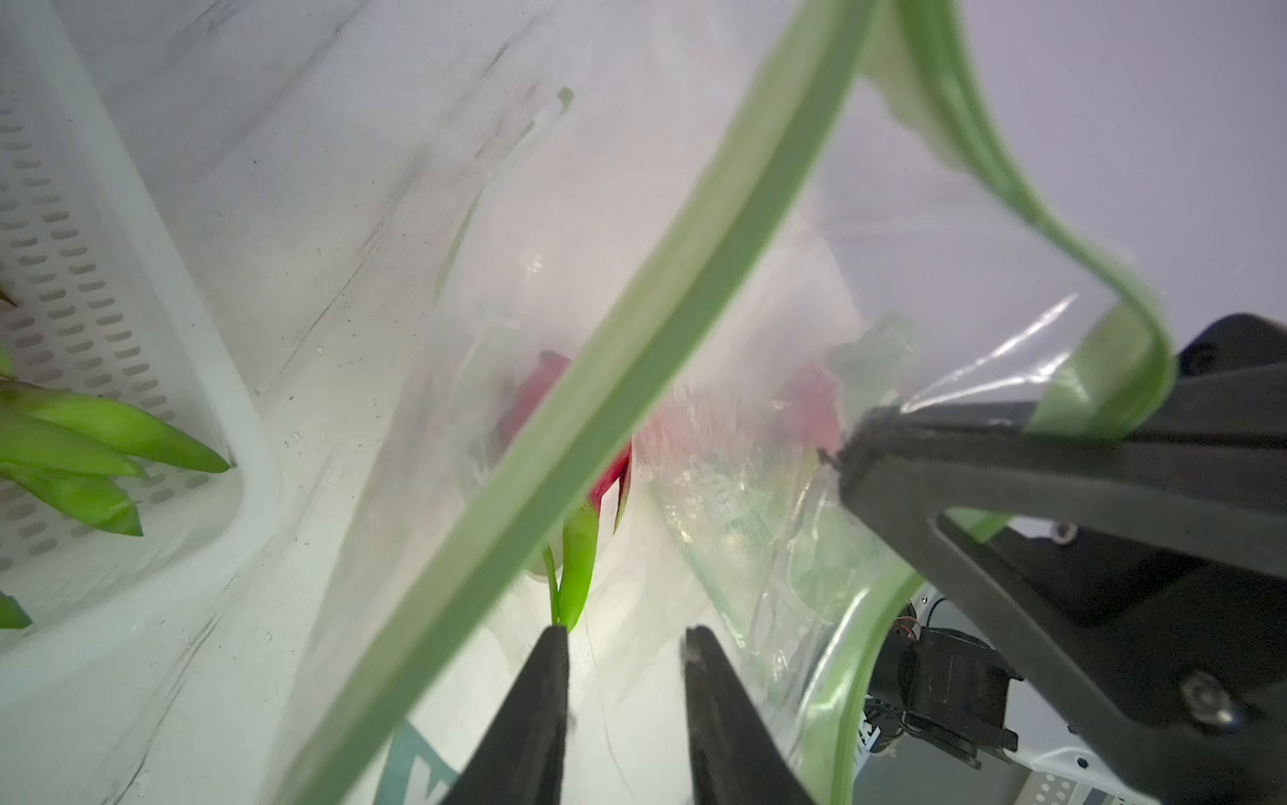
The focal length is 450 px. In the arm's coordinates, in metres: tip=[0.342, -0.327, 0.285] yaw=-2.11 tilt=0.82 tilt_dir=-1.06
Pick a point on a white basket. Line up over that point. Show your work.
White basket: pixel (109, 331)
Going straight down, the gripper lands at: (462, 548)
Gap right in the picture ≈ -0.195 m
Gap up in the picture ≈ 0.118 m
Picture right, in the arm's axes = (cos(yaw), sin(yaw)) = (cos(-2.11), sin(-2.11)) = (-0.513, -0.858)
Picture up, in the arm's axes = (-sin(yaw), cos(yaw)) = (0.858, -0.513)
Move = gap right · picture right + gap up · picture up = -0.195 · (-0.513, -0.858) + 0.118 · (0.858, -0.513) = (0.201, 0.107) m
New position = tip + move = (0.342, -0.327) + (0.201, 0.107) = (0.543, -0.220) m
Distance to move = √(0.201² + 0.107²) = 0.228 m
Lined up to begin with (within 0.02 m)? 0.228 ≥ 0.02, so no
